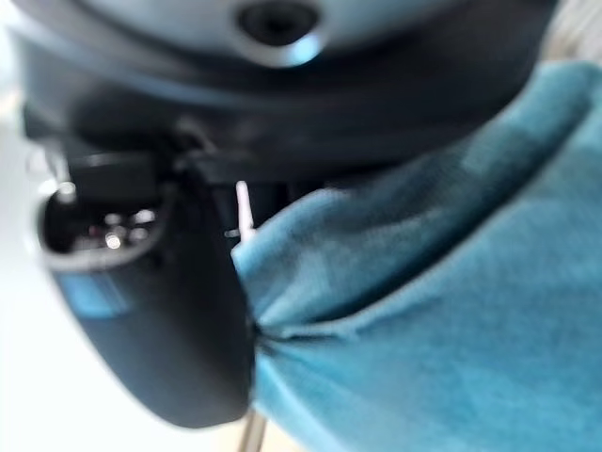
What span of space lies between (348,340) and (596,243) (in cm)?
6.4

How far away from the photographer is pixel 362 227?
0.08 metres

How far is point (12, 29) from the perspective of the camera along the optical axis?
1.47 inches

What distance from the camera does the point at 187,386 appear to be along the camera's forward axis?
69mm

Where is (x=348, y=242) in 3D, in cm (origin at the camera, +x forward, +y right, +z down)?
(8.1, 1.4, 0.2)

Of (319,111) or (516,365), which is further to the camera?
(516,365)

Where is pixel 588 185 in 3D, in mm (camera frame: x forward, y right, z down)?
(69, 71, -12)

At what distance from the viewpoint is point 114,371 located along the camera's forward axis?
0.212ft

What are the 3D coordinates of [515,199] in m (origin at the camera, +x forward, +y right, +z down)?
(0.074, 0.056, -0.010)

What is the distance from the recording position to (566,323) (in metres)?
0.07

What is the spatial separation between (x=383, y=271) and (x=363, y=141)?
0.118ft

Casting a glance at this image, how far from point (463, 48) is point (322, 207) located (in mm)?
48

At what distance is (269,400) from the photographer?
0.289 ft

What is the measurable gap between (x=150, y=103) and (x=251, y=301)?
0.194 feet

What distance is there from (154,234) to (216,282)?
0.060 feet

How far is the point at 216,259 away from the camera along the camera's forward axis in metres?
0.07

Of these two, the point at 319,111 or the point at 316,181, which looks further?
the point at 316,181

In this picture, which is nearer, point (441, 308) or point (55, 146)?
point (55, 146)

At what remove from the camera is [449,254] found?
0.244 ft

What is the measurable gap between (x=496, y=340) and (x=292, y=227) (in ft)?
0.20

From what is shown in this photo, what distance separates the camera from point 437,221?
75 mm
